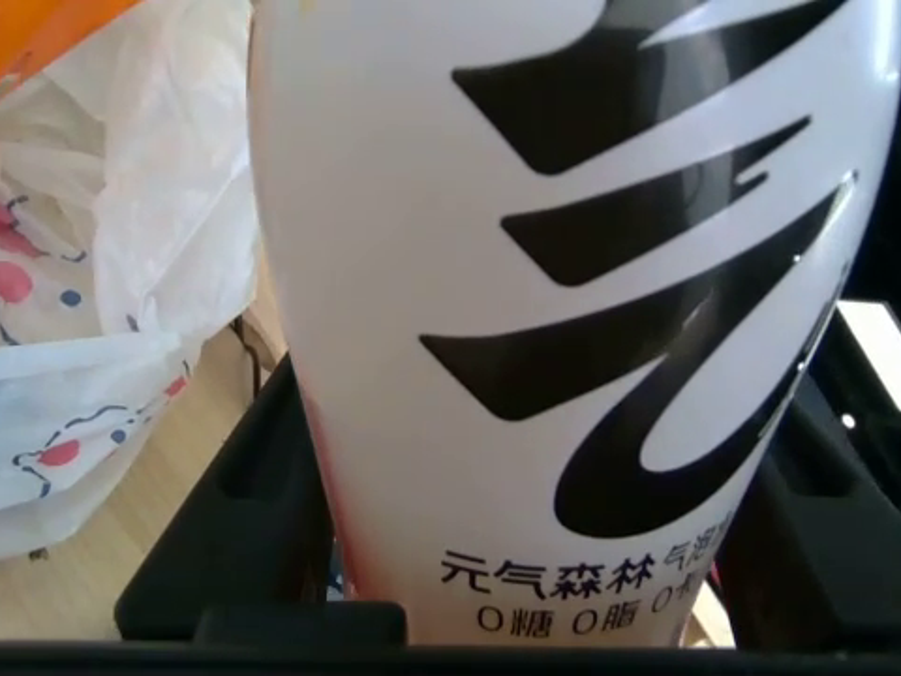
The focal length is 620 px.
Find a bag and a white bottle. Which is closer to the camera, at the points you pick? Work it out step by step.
Bag: at (59, 415), depth ~ 16.6 cm
White bottle: at (582, 280), depth ~ 5.4 cm
Compare the depths: 5.4 < 16.6
Closer to the camera: white bottle
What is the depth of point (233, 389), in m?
0.360
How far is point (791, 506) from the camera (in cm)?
7.7
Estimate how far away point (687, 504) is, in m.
0.070
